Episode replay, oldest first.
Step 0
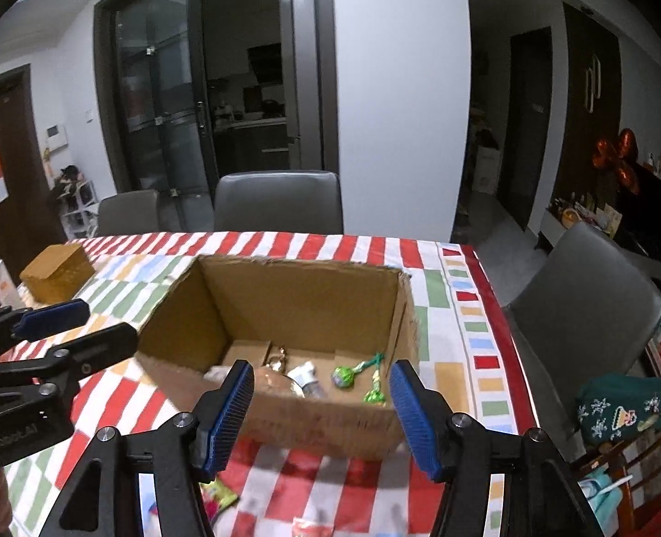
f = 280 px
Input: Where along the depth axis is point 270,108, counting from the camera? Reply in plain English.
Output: The depth of point 270,108 is 3.13 meters.
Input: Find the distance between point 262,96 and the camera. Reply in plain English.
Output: Judging by eye, point 262,96 is 3.10 meters from the camera.
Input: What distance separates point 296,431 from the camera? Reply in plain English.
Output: In camera coordinates, point 296,431 has a depth of 0.20 meters.
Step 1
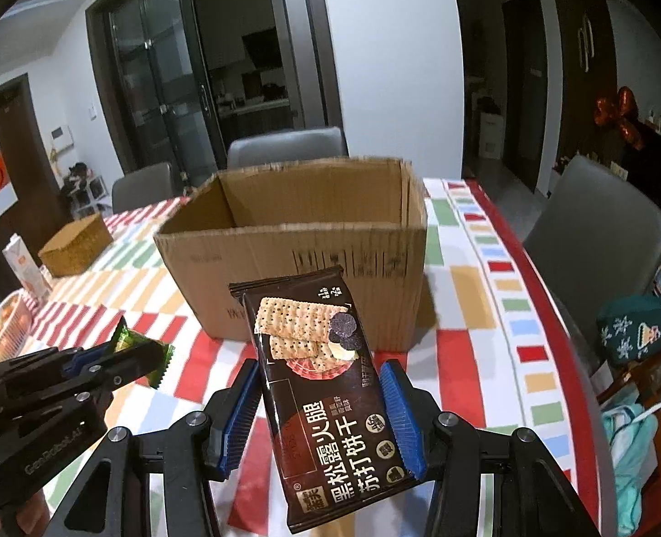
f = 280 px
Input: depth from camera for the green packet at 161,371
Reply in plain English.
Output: From where the picture was taken, the green packet at 161,371 is about 0.14 meters away.
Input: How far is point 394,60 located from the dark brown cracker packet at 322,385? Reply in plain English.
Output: The straight-line distance between point 394,60 and the dark brown cracker packet at 322,385 is 1.37 meters.
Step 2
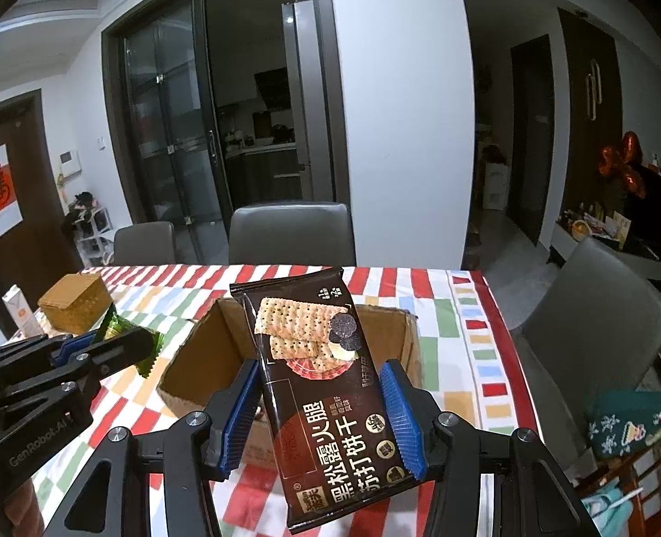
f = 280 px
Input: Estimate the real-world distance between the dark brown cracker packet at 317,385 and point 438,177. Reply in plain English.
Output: The segment joining the dark brown cracker packet at 317,385 and point 438,177 has a length of 1.31 meters.
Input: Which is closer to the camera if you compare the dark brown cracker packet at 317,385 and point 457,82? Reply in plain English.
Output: Out of the dark brown cracker packet at 317,385 and point 457,82, closest to the camera is the dark brown cracker packet at 317,385.
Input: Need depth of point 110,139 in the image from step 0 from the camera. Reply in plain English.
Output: Relative to the camera, point 110,139 in the image from step 0 sits at a depth of 1.33 meters.
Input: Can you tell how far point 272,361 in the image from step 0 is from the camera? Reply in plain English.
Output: The camera's distance to point 272,361 in the image from step 0 comes out to 0.34 meters.
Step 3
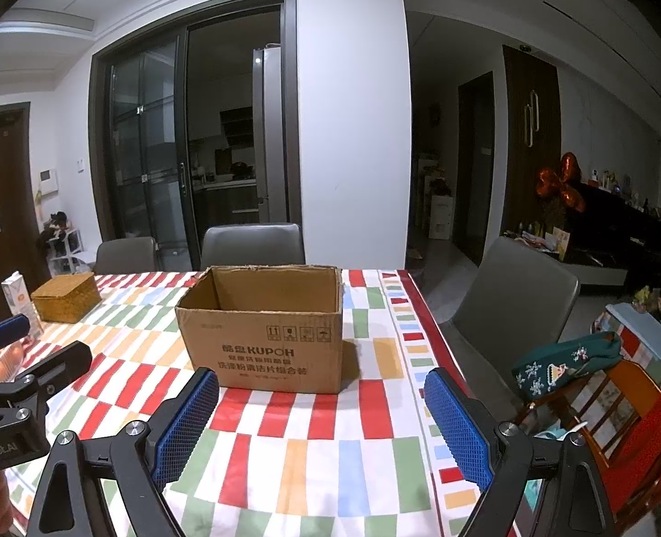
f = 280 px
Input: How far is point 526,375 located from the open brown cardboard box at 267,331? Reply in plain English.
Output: The segment joining point 526,375 and the open brown cardboard box at 267,331 has a length of 0.58 meters.
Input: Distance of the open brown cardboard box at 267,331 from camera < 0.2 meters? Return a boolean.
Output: false
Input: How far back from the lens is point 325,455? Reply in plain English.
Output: From where the picture was taken, point 325,455 is about 0.30 meters away.
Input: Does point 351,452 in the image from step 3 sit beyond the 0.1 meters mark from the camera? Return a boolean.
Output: true
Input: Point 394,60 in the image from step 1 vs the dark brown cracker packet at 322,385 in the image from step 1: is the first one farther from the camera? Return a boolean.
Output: true
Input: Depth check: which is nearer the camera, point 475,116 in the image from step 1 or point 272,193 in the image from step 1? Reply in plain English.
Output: From the camera's viewpoint, the closer of point 475,116 in the image from step 1 and point 272,193 in the image from step 1 is point 272,193 in the image from step 1.
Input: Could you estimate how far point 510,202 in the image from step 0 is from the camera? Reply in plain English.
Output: Point 510,202 in the image from step 0 has a depth from the camera of 2.64 meters.
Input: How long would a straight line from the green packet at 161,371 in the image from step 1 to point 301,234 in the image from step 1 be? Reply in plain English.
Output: Between the green packet at 161,371 in the image from step 1 and point 301,234 in the image from step 1, the distance is 0.13 meters.
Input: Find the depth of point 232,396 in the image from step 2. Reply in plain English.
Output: Point 232,396 in the image from step 2 has a depth from the camera of 0.09 meters.
